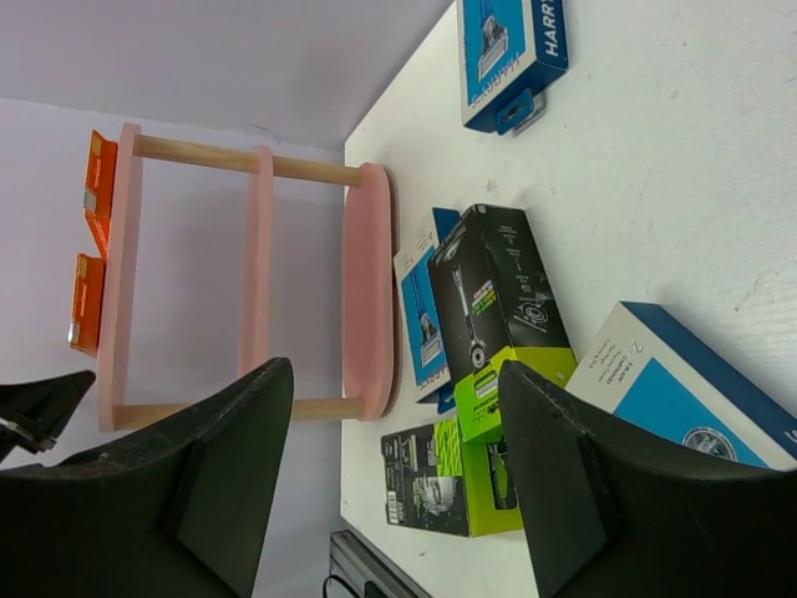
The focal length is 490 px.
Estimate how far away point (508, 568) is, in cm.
43.1
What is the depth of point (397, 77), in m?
0.73
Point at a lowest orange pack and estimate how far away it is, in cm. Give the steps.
Position in the image: (90, 273)
Edges: (82, 350), (92, 256)
Size in the image = √((92 − 82)² + (350 − 256)²) = 95 px
Actual size ≈ 10.3 cm
Distance = focal length × actual size ÷ size in the image = 490 × 10.3 ÷ 95 = 53.1 cm
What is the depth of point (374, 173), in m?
0.74
